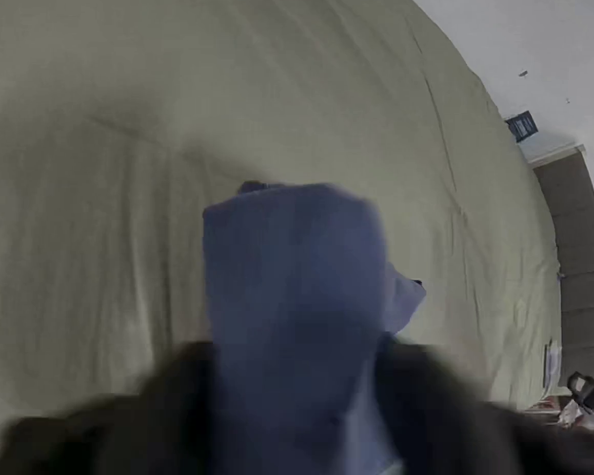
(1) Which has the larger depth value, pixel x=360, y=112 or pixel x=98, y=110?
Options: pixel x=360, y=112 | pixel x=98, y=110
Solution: pixel x=360, y=112
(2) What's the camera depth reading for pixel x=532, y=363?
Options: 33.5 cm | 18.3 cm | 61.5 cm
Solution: 61.5 cm
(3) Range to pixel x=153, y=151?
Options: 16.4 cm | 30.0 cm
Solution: 16.4 cm
